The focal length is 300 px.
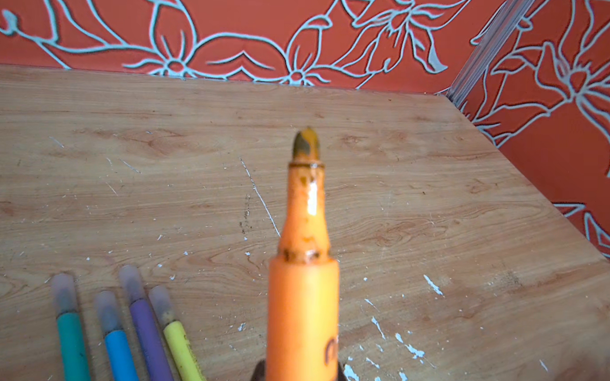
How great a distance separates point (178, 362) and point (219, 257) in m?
0.104

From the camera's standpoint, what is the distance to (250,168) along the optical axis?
41.4cm

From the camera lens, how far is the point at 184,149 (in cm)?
40.0

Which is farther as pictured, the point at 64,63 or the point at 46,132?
the point at 64,63

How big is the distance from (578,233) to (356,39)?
521 mm

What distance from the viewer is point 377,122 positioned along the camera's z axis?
1.954 feet

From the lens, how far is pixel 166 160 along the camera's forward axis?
377 mm

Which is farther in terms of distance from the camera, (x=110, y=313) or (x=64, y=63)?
(x=64, y=63)

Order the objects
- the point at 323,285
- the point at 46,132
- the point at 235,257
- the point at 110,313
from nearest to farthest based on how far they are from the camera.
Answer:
1. the point at 323,285
2. the point at 110,313
3. the point at 235,257
4. the point at 46,132

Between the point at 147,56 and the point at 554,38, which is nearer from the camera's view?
the point at 147,56

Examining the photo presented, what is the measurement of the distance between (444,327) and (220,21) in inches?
20.83

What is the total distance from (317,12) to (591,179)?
1.967ft

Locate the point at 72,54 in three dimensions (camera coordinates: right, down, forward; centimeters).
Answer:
(-35.7, -19.3, 45.1)

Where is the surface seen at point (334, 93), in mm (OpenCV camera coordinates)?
(58, -182, 621)

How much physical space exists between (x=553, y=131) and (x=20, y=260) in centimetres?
88.4

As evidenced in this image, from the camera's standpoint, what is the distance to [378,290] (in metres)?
0.346

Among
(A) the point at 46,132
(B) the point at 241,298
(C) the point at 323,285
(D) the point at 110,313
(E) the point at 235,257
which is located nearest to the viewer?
(C) the point at 323,285

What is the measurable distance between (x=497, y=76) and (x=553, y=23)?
12.7cm

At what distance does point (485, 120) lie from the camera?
78.1 centimetres

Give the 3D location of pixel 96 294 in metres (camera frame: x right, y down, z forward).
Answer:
(-0.183, 0.085, 0.251)

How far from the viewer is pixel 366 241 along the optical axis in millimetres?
389

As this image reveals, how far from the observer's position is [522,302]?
398 millimetres

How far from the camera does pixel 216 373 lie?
24.3 centimetres
